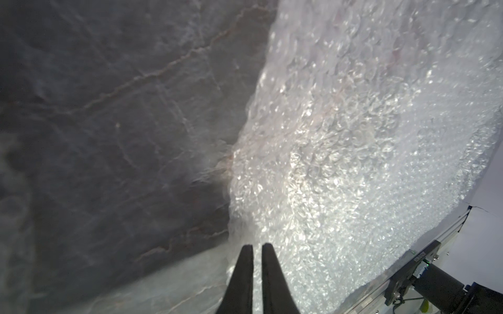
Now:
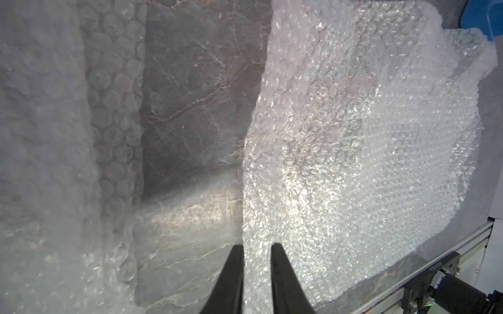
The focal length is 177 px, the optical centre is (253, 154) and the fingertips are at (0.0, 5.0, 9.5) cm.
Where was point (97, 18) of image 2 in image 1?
out of view
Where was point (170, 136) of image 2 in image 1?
[90, 145]
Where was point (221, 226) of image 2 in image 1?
[198, 267]
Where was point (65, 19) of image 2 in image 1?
out of view
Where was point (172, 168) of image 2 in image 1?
[103, 200]
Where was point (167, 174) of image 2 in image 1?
[94, 211]
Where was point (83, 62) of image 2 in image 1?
out of view
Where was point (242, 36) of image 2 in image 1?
out of view
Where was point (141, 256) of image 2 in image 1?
out of view
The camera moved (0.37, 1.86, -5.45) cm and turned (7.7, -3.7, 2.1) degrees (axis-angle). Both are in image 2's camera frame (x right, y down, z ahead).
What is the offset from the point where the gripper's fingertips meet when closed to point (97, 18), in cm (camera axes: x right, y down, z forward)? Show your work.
Match in image 1: out of view, so can't triangulate
Depth by eye: about 9.4 cm
Right of the camera: about -8.3 cm
Down from the camera: about -6.8 cm
Offset = (right, down, depth) - fingertips = (-8.3, -6.8, 9.4) - (0.0, 5.0, 9.5) = (-8.3, -11.8, -0.1) cm
Between the fingers? no
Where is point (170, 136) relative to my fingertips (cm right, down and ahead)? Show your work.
Match in image 1: (90, 145)
Lens distortion: small
Without the rotation = (90, 145) rotated by (-7.7, 3.7, -2.1) degrees = (110, 174)
Disparity in x = 110 - 170 = -60 px
Pixels from centre = 110 - 253 = -143 px
Depth = (focal length * move right - pixels from centre * move ahead) / disparity = (177 * 0.37 - (-143) * (-5.45)) / (-60) = (65.49 - 779.35) / (-60) = -713.86 / (-60) = 11.9 cm
Right of the camera = (x - centre x) * depth / focal length = (170 - 253) * 11.9 / 177 = -5.6 cm
Down from the camera = (y - centre y) * depth / focal length = (136 - 154) * 11.9 / 177 = -1.2 cm
Offset = (right, down, depth) - fingertips = (-5.6, -1.2, 11.9) - (0.0, 5.0, 9.5) = (-5.6, -6.2, 2.4) cm
Between the fingers? no
